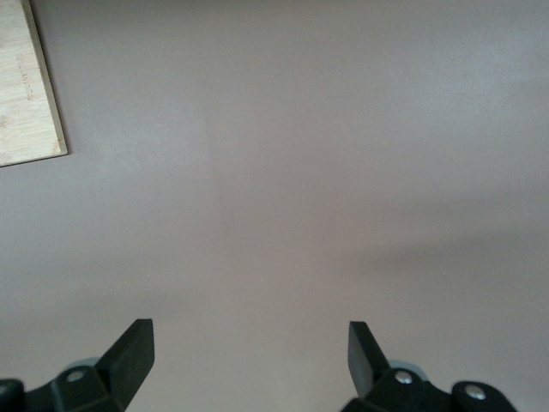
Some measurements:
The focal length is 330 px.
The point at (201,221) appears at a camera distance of 54cm.
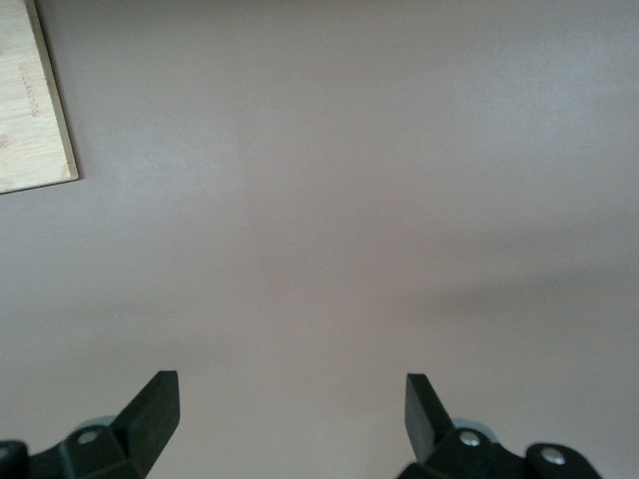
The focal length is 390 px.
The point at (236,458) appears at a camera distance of 59cm.
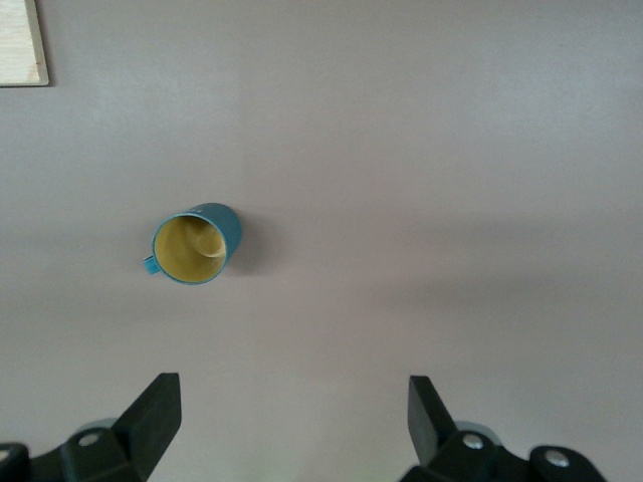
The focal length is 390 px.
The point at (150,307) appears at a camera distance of 54cm.
